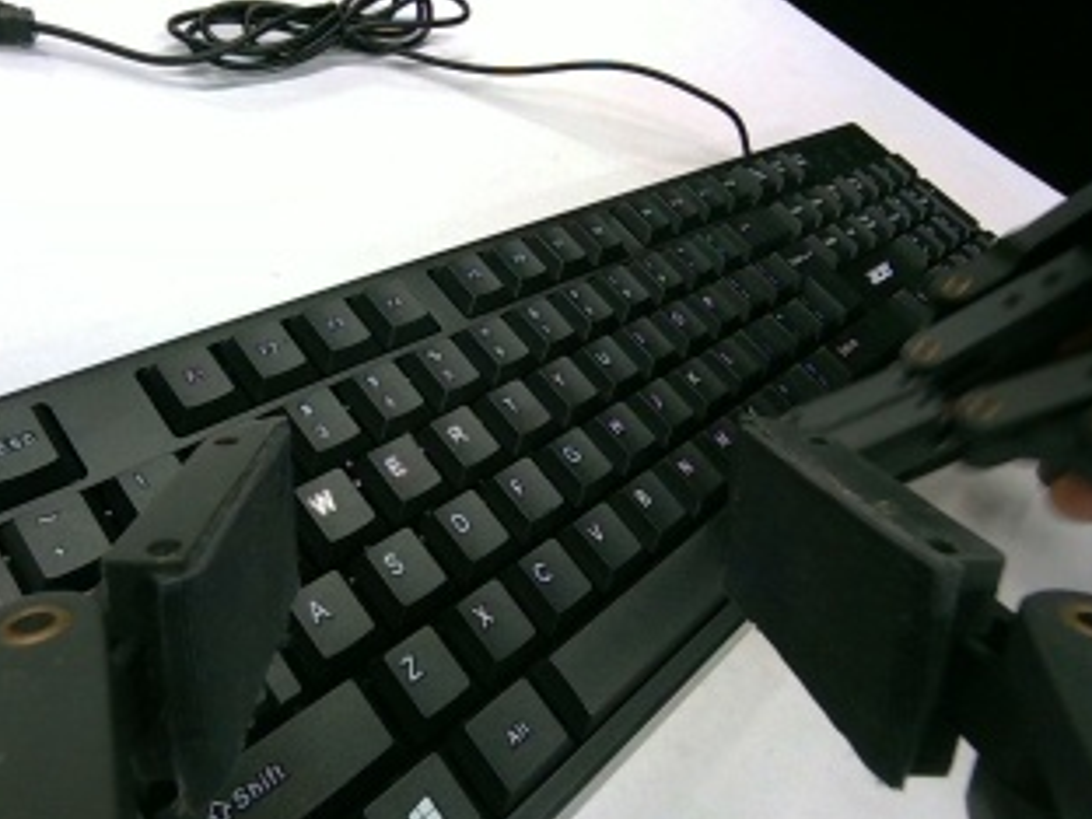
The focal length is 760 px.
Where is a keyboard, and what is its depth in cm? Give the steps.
Position in the image: (509, 386)
Edge pixels: (423, 260), (592, 776)
Apparent size = √((592 − 423)² + (776 − 260)²) = 543 px
True size ≈ 13.7 cm
Depth = focal length × true size / apparent size = 760 × 13.7 / 543 = 19.2 cm
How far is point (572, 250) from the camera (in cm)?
23.6
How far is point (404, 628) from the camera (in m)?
0.15
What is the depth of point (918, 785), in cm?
18.7
